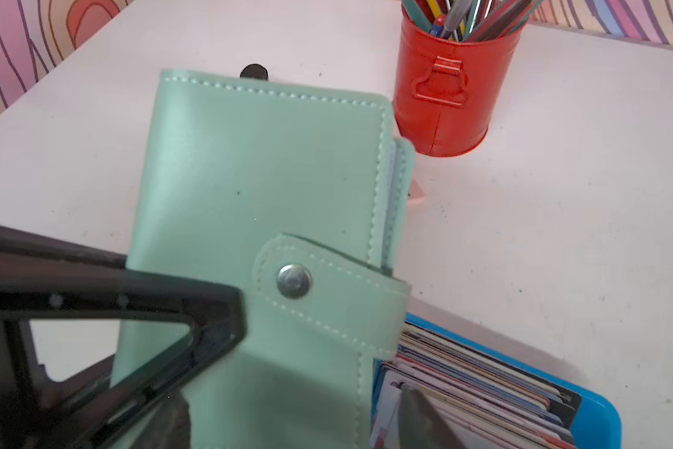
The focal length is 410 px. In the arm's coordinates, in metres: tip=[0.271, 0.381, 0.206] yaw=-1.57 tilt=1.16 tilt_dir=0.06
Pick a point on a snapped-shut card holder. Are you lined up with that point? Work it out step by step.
Snapped-shut card holder: pixel (265, 197)
Going straight down, the gripper lands at: (297, 438)
Error right in the picture: about -0.003 m
Error up in the picture: about 0.048 m
Picture right, in the arm's axes = (cos(yaw), sin(yaw)) = (cos(-1.57), sin(-1.57)) = (0.001, -1.000)
Picture up, in the arm's axes = (-sin(yaw), cos(yaw)) = (1.000, 0.001)
Move = error right * picture right + error up * picture up = -0.003 * (0.001, -1.000) + 0.048 * (1.000, 0.001) = (0.048, 0.003) m
Goal = tip + move = (0.271, 0.381) + (0.048, 0.003) = (0.319, 0.384) m
Distance to move = sqrt(0.048^2 + 0.003^2) = 0.048 m
Lined up (within 0.02 m)? 0.048 >= 0.02, so no
